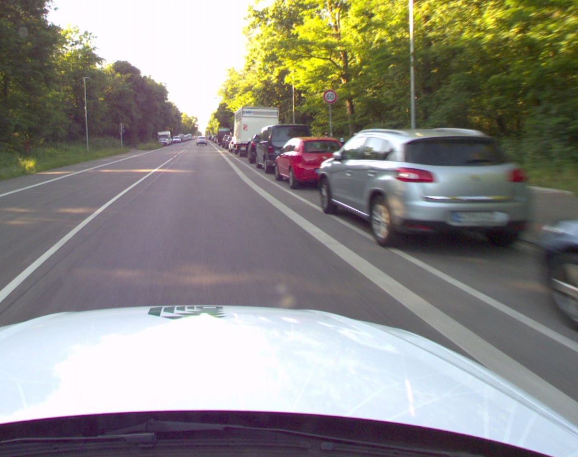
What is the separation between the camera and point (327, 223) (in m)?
8.49

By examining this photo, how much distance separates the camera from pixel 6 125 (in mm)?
27783

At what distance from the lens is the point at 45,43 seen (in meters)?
26.6

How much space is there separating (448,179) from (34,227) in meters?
6.41

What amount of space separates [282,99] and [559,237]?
43723mm

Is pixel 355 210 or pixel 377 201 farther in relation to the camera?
pixel 355 210

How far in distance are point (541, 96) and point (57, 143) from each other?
143 ft

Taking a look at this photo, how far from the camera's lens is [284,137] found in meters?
18.1

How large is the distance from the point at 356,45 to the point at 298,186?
21.9 m

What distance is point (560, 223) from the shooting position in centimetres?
451

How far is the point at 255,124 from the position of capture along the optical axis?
31.0 meters

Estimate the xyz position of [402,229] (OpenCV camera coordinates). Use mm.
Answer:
(1361, -39, 6458)

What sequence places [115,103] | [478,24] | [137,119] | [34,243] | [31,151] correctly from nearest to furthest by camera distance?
[34,243], [478,24], [31,151], [115,103], [137,119]

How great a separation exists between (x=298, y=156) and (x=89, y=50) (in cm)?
4933

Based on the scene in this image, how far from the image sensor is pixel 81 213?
8.84 metres

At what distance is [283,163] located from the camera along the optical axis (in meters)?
14.7

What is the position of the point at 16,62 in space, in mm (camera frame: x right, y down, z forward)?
(-17741, -10377, 25719)

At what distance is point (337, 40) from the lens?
33846 millimetres

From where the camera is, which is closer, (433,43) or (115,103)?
(433,43)

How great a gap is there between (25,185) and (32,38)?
1875cm

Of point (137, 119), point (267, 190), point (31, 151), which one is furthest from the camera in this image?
point (137, 119)

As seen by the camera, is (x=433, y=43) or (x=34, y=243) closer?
(x=34, y=243)

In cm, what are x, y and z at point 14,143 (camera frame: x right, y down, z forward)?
(-2030, -577, 3022)
